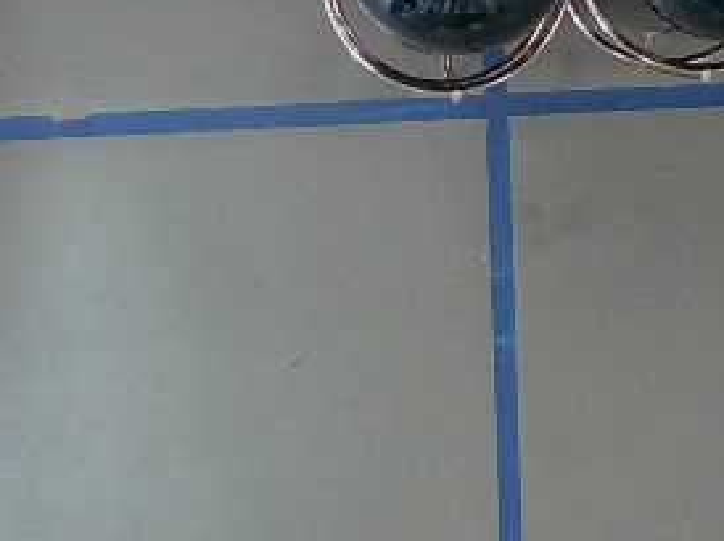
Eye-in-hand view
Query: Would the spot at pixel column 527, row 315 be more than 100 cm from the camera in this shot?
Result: nope
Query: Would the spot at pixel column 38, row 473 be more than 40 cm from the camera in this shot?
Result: yep
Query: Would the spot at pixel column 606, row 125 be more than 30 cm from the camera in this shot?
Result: yep
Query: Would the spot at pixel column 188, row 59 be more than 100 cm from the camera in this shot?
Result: nope
